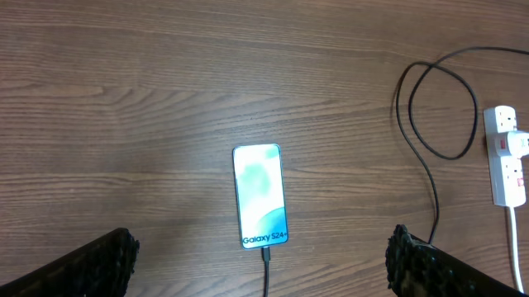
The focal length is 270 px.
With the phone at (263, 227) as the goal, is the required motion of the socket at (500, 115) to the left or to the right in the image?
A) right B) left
B)
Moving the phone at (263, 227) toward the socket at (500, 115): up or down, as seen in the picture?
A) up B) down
A)
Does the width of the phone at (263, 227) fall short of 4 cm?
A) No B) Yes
A)
